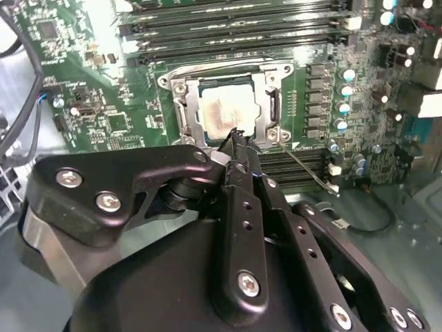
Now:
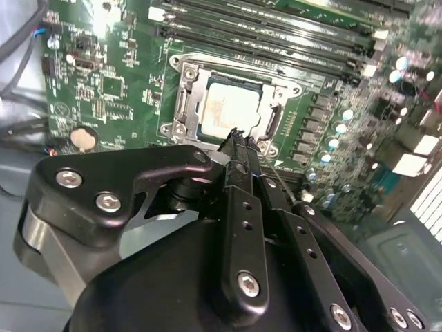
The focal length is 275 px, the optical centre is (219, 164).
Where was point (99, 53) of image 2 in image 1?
[97, 97]
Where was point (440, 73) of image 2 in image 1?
out of view
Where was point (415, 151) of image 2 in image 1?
[436, 88]
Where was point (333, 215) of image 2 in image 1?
[372, 180]
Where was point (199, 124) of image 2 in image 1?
[205, 131]
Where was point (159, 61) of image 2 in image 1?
[150, 87]
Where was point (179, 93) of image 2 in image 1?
[177, 109]
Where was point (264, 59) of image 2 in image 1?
[244, 50]
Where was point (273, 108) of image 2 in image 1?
[269, 93]
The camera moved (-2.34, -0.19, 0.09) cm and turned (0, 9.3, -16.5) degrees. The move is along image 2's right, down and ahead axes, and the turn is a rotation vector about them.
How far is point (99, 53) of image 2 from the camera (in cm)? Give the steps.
Same point in image 1: (97, 97)
Lens distortion: small
Without the rotation = (97, 97) rotated by (0, -9.3, 16.5) degrees = (67, 50)
Parallax in x = 67 − 99 = -32 px
Pixels from centre = 67 − 219 = -152 px
Depth = (focal length × move right − pixels from centre × move ahead) / parallax = (275 × (-2.34) − (-152) × 0.09) / (-32) = (-643.5 − (-13.68)) / (-32) = -629.82 / (-32) = 19.7 cm
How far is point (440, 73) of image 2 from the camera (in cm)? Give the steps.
Same point in image 1: out of view, so can't triangulate
Estimated depth ≈ 20.2 cm
